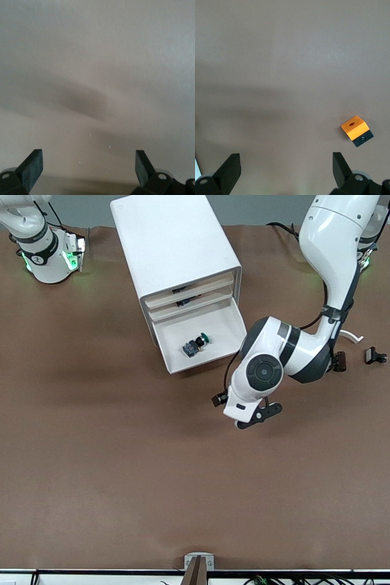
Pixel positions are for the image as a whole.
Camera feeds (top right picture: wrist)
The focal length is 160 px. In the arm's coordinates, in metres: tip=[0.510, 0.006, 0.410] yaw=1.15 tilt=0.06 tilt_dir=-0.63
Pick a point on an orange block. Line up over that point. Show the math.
Orange block: at (355, 126)
Where the gripper would land: (294, 95)
Offset right in the image ≈ 0.206 m
Offset up in the image ≈ -0.101 m
Image right, in the arm's axes = (cos(yaw), sin(yaw)) = (cos(1.15), sin(1.15)) = (0.408, 0.913)
Image up, in the arm's axes = (-sin(yaw), cos(yaw)) = (-0.913, 0.408)
Move = offset right × image right + offset up × image up = 0.206 × (0.408, 0.913) + (-0.101) × (-0.913, 0.408) = (0.176, 0.147) m
Target = tip + move = (0.510, 0.006) + (0.176, 0.147) = (0.686, 0.153) m
Distance to move = √(0.176² + 0.147²) = 0.229 m
Lined up before the move (within 0.02 m)? 0.229 ≥ 0.02, so no
